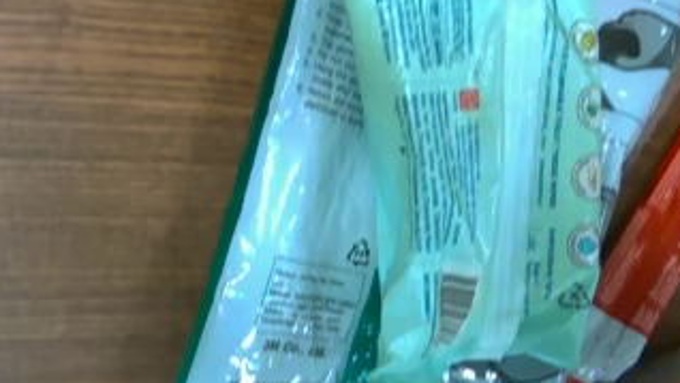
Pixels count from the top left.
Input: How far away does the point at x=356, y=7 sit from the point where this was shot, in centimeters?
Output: 18 centimeters.
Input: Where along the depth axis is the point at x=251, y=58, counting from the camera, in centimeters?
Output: 20 centimeters.
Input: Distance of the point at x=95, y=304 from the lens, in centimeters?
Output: 20 centimeters.
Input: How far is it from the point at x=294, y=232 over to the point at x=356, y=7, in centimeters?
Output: 6 centimeters.
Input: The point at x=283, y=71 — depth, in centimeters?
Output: 19 centimeters.
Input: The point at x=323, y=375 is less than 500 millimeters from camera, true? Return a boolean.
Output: True
